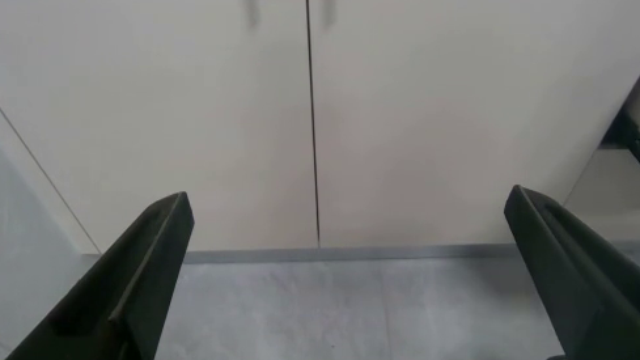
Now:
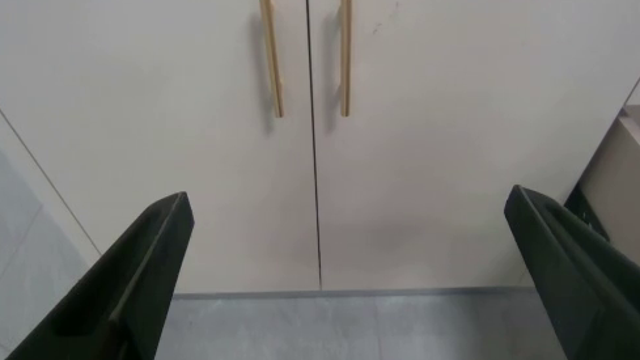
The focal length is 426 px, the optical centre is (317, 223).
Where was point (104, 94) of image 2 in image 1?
out of view
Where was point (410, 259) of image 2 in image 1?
[421, 205]
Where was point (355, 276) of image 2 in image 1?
[357, 228]
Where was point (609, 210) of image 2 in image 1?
out of view
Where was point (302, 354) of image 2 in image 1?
[298, 321]
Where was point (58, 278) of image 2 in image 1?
[9, 224]
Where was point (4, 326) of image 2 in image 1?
out of view
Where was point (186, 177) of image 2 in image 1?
[152, 89]
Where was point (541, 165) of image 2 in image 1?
[581, 71]
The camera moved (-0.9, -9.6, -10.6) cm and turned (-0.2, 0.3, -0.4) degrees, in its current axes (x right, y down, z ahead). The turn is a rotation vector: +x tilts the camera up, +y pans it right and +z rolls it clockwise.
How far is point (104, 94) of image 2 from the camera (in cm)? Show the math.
In image 1: out of view, so can't triangulate
Estimated depth ≈ 50.1 cm
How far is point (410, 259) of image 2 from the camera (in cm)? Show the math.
In image 1: (421, 205)
Lens distortion: small
With the camera's turn undone = (421, 205) rotated by (0.2, -0.3, 0.4) degrees = (419, 204)
Disparity in y = 204 - 259 = -55 px
Pixels from centre = 204 - 223 = -19 px
Depth = (focal length × move down - pixels from centre × move ahead) / disparity = (426 × (-9.6) - (-19) × (-10.6)) / (-55) = (-4089.6 - 201.4) / (-55) = -4291 / (-55) = 78.0 cm
